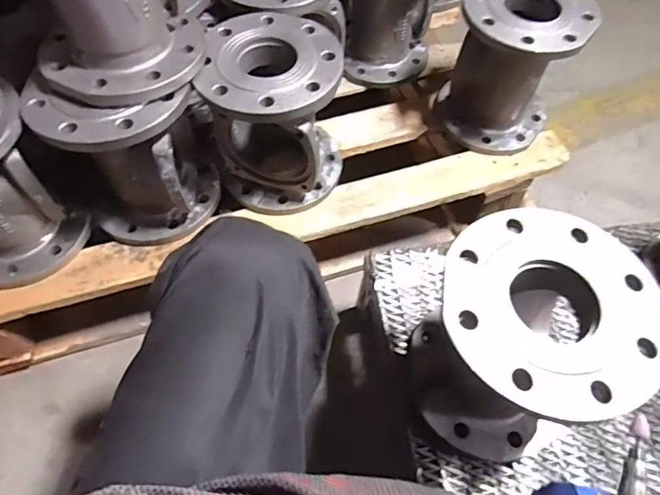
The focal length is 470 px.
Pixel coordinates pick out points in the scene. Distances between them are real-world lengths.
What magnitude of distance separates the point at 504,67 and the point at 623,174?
52.2cm

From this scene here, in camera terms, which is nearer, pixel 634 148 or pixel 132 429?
pixel 132 429

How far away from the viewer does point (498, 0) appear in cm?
67.5

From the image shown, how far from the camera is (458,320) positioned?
39.8cm

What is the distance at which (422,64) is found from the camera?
0.913m

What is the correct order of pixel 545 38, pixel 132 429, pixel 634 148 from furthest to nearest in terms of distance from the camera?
pixel 634 148 → pixel 545 38 → pixel 132 429

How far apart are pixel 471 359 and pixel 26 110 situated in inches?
22.12

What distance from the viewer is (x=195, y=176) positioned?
742 mm

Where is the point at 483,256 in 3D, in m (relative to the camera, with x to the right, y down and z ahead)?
(0.141, 0.008, 0.430)

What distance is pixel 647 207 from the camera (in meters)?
1.019

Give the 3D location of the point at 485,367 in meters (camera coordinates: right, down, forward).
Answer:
(0.125, 0.096, 0.379)

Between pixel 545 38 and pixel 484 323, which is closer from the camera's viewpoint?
pixel 484 323

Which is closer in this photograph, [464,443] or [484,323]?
[484,323]

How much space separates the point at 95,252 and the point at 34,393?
0.264 metres

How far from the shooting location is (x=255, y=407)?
375 millimetres

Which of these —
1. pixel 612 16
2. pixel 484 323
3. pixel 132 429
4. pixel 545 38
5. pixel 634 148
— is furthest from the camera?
pixel 612 16

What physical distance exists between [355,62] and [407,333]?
0.553 meters

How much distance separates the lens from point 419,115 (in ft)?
2.797

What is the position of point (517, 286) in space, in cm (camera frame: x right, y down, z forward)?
(19.7, 4.0, 49.2)

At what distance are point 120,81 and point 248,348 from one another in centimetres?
37.7

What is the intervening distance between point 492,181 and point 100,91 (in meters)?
0.591

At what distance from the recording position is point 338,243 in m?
0.868

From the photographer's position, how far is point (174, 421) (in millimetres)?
353
